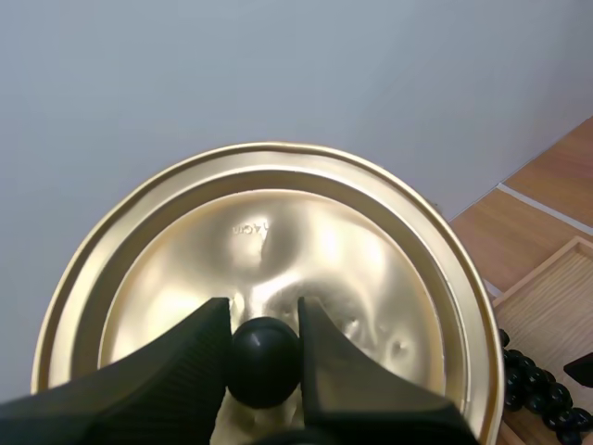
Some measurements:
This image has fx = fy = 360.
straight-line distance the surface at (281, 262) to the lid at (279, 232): 1.2 centimetres
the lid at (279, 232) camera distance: 14.5 centimetres
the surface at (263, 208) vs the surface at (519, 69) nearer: the surface at (263, 208)
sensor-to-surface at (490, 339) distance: 12.8 centimetres
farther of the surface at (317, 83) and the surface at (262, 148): the surface at (317, 83)
